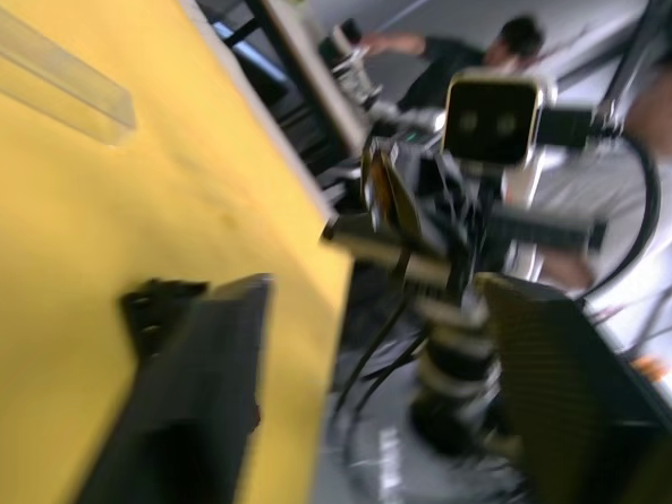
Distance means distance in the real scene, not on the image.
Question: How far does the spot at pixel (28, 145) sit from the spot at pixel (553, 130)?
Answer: 25.3 centimeters

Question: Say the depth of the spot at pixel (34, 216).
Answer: 20.5 centimeters

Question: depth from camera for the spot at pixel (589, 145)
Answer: 20.1 centimeters

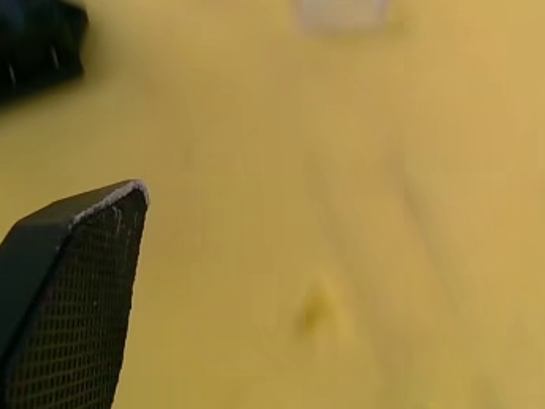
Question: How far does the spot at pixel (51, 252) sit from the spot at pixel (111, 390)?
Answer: 2.6 centimeters

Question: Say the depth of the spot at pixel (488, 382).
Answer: 18.8 centimeters

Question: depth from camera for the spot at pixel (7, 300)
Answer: 6.6 centimeters

